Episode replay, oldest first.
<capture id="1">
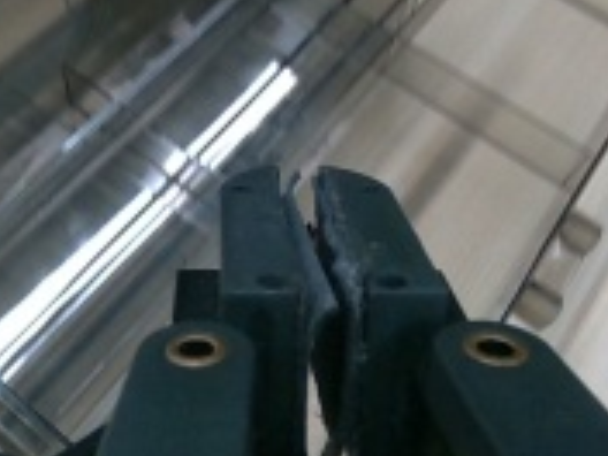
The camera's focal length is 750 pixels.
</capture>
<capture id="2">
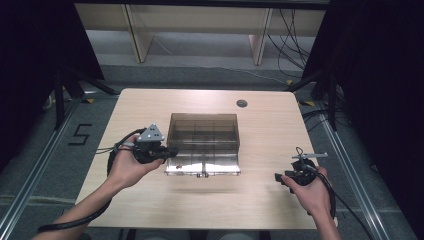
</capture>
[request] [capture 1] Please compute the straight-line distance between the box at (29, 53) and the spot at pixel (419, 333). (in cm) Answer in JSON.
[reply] {"result_cm": 27.1}
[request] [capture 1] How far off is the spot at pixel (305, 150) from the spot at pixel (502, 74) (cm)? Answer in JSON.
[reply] {"result_cm": 9.9}
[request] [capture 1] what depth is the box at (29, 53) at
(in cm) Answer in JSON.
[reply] {"result_cm": 30.5}
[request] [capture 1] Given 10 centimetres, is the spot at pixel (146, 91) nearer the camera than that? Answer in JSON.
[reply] {"result": false}
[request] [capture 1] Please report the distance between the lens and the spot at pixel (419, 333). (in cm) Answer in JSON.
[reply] {"result_cm": 8.1}
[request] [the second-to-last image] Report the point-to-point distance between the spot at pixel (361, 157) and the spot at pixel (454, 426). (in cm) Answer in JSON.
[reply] {"result_cm": 24.0}
